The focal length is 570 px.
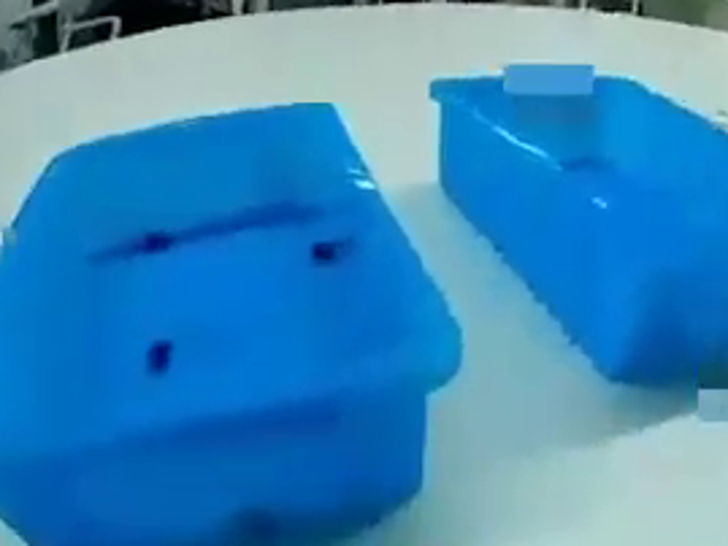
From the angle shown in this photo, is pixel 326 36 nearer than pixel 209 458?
No

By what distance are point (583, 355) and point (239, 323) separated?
119 millimetres

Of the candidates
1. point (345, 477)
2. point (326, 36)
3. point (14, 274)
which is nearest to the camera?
point (345, 477)

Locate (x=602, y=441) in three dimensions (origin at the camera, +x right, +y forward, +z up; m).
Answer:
(0.068, 0.149, -0.049)

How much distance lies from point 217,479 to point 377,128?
0.288m

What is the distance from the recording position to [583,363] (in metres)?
0.177

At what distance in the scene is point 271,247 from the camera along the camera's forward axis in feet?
0.776

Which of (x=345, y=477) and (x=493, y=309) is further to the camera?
(x=493, y=309)

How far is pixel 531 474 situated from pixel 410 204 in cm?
15.9

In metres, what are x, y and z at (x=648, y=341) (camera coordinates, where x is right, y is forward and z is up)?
(0.085, 0.155, -0.020)

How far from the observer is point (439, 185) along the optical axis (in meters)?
0.288

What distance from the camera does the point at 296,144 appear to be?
24.0 cm

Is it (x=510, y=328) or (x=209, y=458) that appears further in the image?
(x=510, y=328)

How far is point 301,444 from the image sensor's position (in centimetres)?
11.2

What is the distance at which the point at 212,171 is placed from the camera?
239mm

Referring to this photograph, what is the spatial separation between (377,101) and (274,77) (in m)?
0.124

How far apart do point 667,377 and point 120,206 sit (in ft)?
0.745

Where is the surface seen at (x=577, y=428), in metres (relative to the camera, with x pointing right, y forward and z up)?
(0.062, 0.154, -0.045)

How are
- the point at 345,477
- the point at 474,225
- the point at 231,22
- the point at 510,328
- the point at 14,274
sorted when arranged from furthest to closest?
the point at 231,22 > the point at 474,225 > the point at 510,328 > the point at 14,274 > the point at 345,477

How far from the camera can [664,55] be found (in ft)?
2.034

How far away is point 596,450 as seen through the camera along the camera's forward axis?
14.7 cm

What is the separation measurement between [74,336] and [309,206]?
0.384 ft

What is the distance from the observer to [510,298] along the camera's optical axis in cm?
20.8
